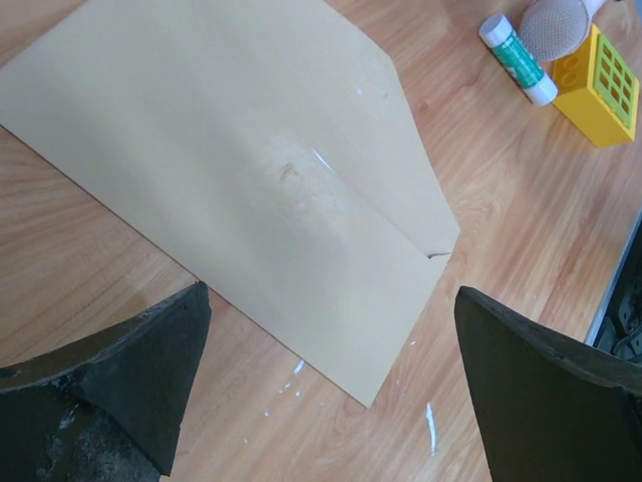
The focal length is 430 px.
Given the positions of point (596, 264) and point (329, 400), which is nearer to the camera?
point (329, 400)

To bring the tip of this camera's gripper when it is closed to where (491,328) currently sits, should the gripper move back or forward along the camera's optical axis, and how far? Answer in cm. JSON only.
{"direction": "back", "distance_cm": 3.4}

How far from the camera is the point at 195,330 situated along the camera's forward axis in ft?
0.440

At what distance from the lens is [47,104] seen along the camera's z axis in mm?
161

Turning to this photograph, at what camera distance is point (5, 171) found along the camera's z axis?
0.504ft

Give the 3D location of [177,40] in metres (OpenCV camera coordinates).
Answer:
(-0.061, -0.086, 0.188)

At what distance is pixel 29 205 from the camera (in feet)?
0.515

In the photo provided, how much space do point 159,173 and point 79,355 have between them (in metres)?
0.110

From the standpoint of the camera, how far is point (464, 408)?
0.281 m

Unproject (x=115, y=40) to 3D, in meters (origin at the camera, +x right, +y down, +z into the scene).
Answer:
(-0.081, -0.080, 0.175)

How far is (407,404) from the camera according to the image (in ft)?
0.830

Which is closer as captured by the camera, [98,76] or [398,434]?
[98,76]

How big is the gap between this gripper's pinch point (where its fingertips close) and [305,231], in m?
0.072

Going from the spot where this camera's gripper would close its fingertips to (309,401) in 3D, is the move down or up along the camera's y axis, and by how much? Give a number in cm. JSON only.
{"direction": "down", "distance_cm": 6.1}

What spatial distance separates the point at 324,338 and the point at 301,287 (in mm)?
30

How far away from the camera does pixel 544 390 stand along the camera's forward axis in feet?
0.281

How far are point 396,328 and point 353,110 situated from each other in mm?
124

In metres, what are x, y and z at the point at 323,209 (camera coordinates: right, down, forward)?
(0.001, -0.016, 0.221)

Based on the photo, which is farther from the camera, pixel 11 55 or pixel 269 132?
pixel 269 132

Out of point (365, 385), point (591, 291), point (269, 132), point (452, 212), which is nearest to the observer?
point (269, 132)

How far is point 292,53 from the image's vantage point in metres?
0.219

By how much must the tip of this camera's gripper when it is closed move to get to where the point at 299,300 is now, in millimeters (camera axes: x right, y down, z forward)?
(-14, 10, 64)

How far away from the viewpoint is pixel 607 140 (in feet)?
1.303

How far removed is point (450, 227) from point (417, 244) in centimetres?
3.5

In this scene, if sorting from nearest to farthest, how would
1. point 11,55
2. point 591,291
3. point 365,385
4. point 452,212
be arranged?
1. point 11,55
2. point 365,385
3. point 452,212
4. point 591,291

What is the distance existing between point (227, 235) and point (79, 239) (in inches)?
2.26

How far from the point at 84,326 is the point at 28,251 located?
0.033 meters
